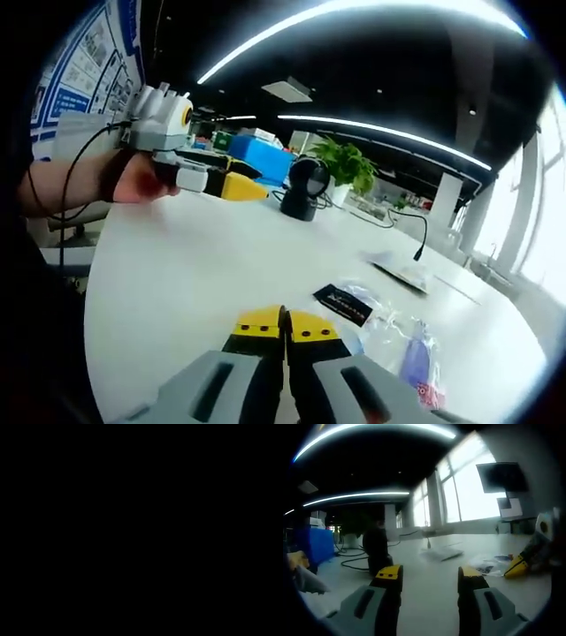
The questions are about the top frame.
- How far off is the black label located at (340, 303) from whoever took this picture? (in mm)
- 157 millimetres
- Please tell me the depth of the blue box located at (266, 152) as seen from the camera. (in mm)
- 657 millimetres
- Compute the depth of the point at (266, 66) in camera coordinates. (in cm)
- 283.1 centimetres
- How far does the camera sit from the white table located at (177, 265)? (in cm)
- 13.7 centimetres
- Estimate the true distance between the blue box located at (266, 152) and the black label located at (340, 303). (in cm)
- 61.3 centimetres
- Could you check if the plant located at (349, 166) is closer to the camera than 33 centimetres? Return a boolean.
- False
